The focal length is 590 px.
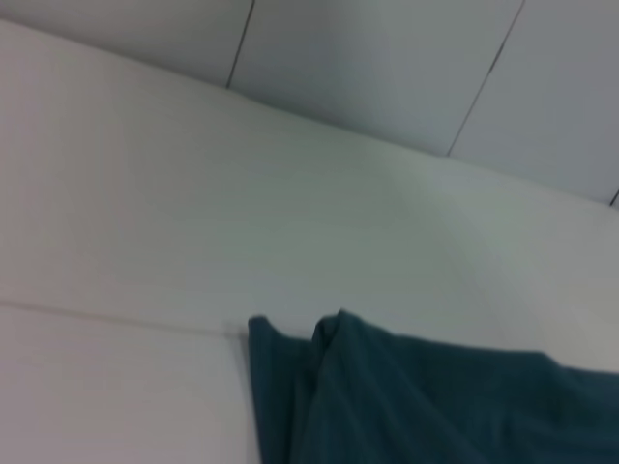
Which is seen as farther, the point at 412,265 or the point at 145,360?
the point at 412,265

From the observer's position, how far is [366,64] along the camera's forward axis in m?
0.899

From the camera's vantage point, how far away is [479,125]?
99.2cm

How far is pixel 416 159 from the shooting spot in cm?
92.4

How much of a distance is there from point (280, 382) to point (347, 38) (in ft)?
2.165

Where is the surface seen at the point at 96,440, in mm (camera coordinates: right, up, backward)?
(-92, -91, -265)

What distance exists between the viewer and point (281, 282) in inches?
17.38

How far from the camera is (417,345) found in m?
0.427

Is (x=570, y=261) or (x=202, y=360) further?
(x=570, y=261)

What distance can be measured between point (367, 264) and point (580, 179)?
2.460 feet

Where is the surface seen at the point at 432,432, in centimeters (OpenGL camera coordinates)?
(7.6, -11.6, -35.0)

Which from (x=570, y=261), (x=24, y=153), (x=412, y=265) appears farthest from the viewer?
(x=570, y=261)

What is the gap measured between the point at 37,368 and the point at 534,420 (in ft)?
1.018

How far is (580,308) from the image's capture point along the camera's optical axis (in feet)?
2.024

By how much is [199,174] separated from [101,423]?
327 millimetres

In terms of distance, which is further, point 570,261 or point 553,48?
point 553,48

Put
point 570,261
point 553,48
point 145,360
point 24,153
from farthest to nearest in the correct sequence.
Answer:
1. point 553,48
2. point 570,261
3. point 24,153
4. point 145,360

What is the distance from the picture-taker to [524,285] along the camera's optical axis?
616 millimetres

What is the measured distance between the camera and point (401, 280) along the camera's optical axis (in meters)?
0.519

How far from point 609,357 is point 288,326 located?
0.323 m

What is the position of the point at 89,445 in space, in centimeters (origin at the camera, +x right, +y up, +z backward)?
(-9.4, -9.2, -26.2)

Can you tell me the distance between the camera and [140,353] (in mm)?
323

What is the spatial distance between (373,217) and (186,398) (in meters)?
0.373
